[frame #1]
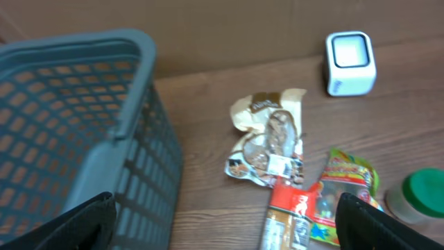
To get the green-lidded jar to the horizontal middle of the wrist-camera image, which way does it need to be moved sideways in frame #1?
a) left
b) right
a)
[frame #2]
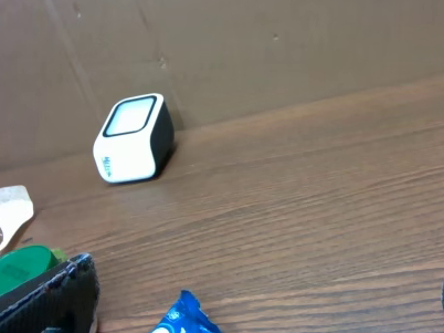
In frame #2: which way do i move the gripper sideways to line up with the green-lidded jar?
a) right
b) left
b)
